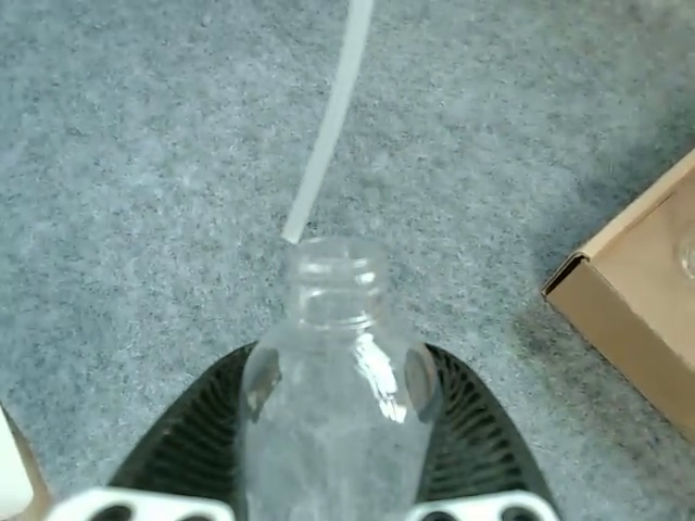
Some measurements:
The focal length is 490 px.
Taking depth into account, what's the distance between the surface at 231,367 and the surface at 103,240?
15.9cm
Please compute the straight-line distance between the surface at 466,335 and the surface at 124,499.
16.8cm
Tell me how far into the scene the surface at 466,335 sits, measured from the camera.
21.6cm
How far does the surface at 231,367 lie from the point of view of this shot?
10.5cm
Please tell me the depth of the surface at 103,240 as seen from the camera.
23.0cm
